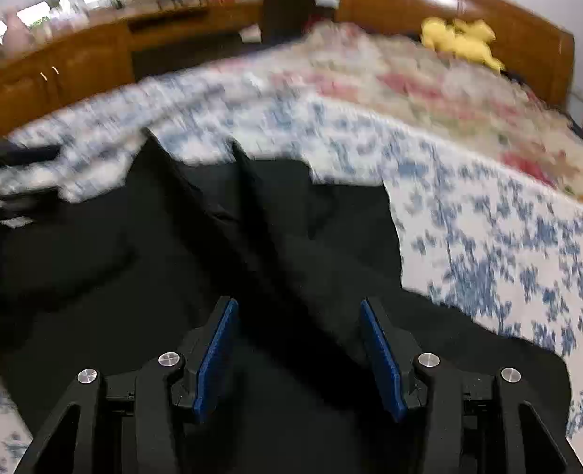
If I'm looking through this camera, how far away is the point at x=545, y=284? about 25 cm
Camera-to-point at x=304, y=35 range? about 128 cm
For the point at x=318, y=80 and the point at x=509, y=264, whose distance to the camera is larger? the point at x=318, y=80
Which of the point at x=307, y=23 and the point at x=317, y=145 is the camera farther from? the point at x=307, y=23
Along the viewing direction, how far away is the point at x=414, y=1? about 120 cm
